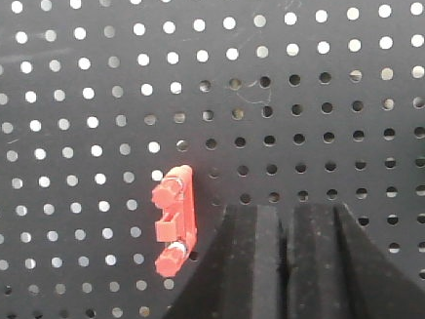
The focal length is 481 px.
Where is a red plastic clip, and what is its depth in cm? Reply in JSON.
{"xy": [174, 223], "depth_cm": 23.6}
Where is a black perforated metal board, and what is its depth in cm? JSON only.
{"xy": [362, 88], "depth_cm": 25.7}
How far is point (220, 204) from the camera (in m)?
0.271
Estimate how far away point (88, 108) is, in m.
0.267
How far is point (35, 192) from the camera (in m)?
0.275
